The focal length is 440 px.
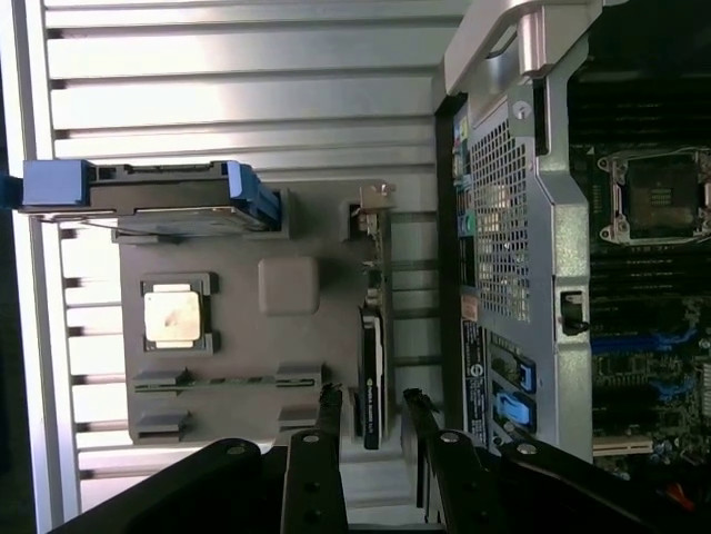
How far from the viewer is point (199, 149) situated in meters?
0.355

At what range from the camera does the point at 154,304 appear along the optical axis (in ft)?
1.097

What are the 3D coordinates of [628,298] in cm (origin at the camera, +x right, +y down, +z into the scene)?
(20.0, 1.9, 31.7)

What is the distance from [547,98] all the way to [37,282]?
39.1 cm

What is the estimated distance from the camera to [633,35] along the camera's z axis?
0.261 metres

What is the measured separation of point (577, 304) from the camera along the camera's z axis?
7.70 inches

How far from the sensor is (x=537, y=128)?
0.209 metres

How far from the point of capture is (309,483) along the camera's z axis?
0.085 m

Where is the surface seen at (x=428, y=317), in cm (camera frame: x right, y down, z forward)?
(6.1, 3.8, 36.5)

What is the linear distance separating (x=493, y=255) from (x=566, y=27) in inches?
4.96

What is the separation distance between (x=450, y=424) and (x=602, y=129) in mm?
263

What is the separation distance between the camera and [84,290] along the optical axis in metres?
0.356

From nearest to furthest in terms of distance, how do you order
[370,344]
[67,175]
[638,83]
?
[67,175] < [370,344] < [638,83]

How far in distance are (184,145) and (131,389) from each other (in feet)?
0.645

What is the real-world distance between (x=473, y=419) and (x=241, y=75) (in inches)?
13.19

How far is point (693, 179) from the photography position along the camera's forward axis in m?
0.345

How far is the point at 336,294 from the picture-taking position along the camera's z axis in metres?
0.357

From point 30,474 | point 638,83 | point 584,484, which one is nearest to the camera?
point 584,484

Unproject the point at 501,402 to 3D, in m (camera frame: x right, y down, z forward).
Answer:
(0.082, 0.073, 0.244)

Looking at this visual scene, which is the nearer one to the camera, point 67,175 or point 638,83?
point 67,175

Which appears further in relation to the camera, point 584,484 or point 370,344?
point 370,344

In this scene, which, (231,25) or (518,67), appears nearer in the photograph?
(518,67)

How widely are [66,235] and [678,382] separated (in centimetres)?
51.4
